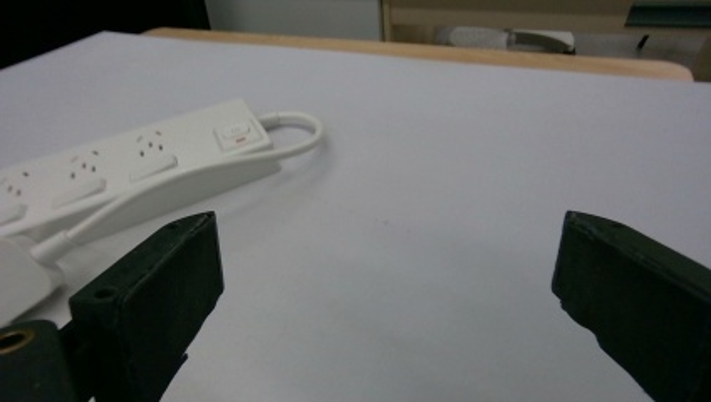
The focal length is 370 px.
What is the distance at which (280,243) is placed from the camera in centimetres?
20.6

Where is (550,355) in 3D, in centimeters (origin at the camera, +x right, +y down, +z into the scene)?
(7.8, 6.2, 14.4)

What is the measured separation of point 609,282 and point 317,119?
0.780ft

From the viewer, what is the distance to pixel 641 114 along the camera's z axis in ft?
0.872

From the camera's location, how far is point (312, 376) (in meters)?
0.148

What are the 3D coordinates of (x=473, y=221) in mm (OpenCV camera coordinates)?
(66, 12, 203)

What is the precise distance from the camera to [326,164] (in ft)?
0.849

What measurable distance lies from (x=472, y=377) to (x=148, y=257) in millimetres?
125

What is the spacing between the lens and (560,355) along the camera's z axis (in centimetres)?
14.3

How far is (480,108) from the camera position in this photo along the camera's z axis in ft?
0.970

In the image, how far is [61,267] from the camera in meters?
0.210

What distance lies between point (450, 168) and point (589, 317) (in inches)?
6.60

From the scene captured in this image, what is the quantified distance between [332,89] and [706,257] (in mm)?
291

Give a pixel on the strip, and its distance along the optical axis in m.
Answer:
[141, 154], 0.250 m

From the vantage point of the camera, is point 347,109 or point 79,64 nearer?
point 347,109

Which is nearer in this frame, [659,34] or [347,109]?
[347,109]

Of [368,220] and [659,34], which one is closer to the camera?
[368,220]

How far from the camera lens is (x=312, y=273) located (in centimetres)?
18.7
